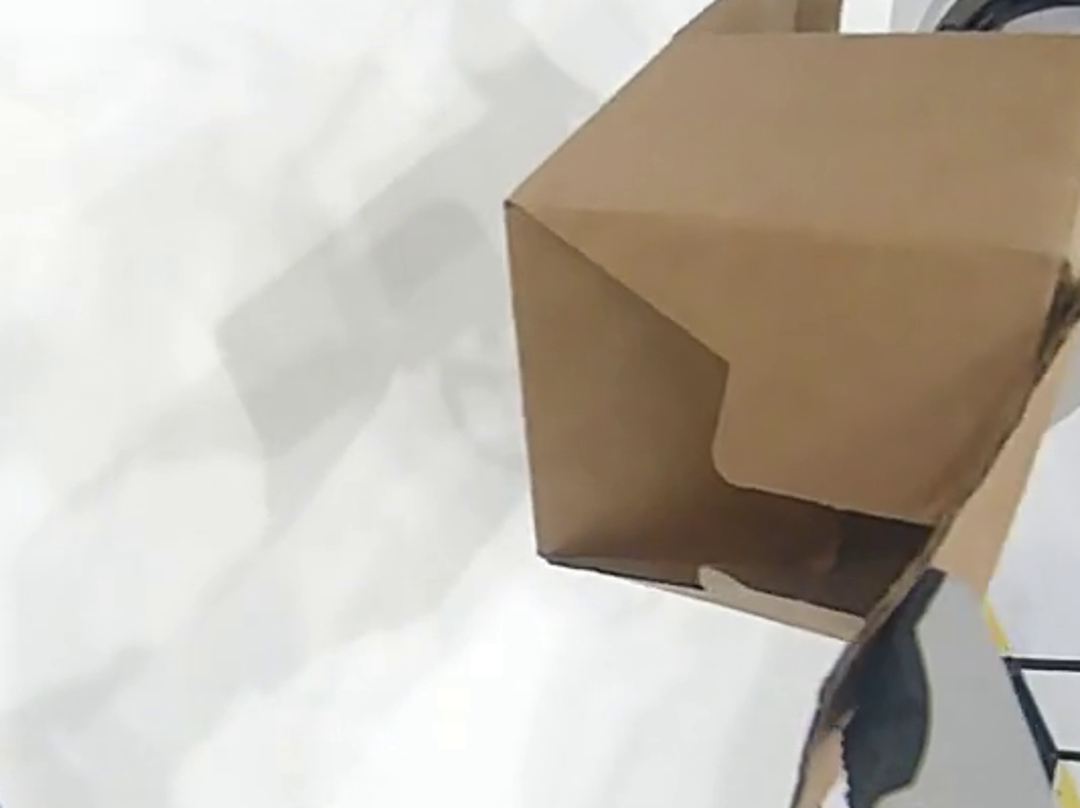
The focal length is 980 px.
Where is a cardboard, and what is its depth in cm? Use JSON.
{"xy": [799, 280], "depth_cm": 13.9}
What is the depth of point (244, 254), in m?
0.259
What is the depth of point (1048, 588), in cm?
236.1
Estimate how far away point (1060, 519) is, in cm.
245.9
